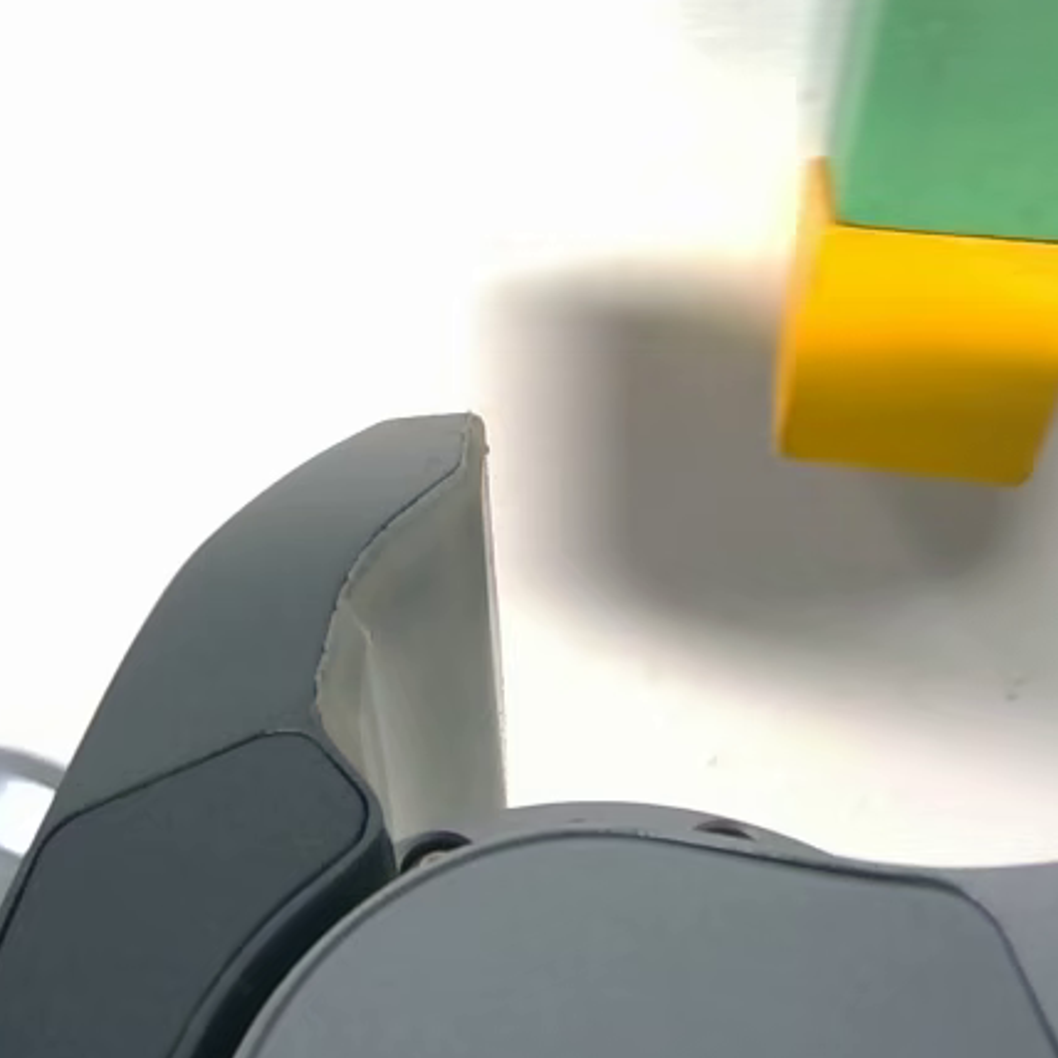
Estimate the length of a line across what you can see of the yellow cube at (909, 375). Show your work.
True size ≈ 3.9 cm
Edge pixels: (880, 470), (953, 237)
Apparent size = √((953 − 880)² + (470 − 237)²) = 244 px
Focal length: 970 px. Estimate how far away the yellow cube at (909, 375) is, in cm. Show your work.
Depth = focal length × true size / apparent size = 970 × 3.9 / 244 = 15.5 cm
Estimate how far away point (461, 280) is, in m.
0.20
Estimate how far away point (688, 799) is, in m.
0.27
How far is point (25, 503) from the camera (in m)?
0.27
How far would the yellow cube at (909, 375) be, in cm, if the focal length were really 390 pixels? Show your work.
Depth = focal length × true size / apparent size = 390 × 3.9 / 244 = 6.2 cm
